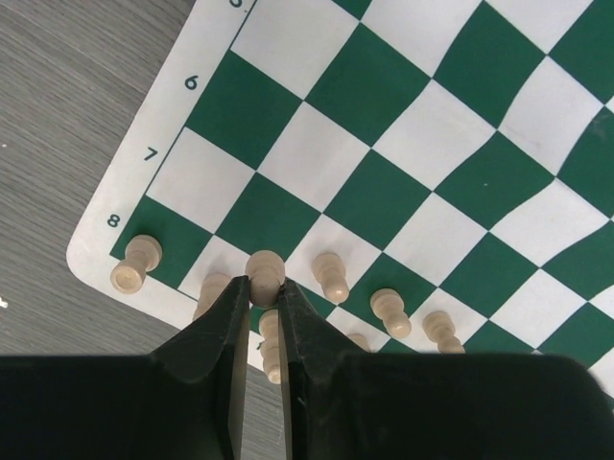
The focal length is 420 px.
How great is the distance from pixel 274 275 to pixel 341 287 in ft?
0.20

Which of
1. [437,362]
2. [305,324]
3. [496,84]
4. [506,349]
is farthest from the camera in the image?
[506,349]

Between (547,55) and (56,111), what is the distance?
0.686 feet

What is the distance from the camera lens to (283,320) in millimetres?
105

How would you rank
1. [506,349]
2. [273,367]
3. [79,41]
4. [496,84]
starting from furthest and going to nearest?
[506,349] → [273,367] → [496,84] → [79,41]

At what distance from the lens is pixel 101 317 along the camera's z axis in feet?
0.68

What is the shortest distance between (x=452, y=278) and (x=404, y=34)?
119 millimetres

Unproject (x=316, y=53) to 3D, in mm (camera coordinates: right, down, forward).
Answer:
(3, -72, 171)

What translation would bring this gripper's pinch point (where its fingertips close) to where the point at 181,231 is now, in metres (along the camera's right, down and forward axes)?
(-0.044, -0.019, 0.046)

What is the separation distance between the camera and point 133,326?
8.36 inches

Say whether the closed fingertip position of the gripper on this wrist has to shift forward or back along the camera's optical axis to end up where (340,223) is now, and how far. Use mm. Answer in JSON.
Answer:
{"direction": "forward", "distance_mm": 53}

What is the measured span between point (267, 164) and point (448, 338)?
128mm

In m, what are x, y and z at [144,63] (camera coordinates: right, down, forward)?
(-0.067, -0.069, 0.166)

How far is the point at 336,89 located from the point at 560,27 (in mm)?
94

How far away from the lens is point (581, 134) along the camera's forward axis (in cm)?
19.6

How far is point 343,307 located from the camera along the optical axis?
21.9cm

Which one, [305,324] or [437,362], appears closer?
[437,362]

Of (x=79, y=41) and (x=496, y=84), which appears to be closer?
(x=79, y=41)

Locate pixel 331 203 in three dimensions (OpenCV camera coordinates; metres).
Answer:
(0.011, -0.012, 0.197)

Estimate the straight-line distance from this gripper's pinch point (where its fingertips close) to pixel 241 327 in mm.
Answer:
47

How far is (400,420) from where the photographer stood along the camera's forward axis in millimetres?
31

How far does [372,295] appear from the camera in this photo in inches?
8.59

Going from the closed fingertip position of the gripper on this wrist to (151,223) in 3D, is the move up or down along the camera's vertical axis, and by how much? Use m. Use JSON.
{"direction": "up", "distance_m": 0.023}

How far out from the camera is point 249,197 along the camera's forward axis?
191 millimetres

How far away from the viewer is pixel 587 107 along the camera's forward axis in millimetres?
192

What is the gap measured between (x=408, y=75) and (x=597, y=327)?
177 millimetres

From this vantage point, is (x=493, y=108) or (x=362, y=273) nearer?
(x=493, y=108)
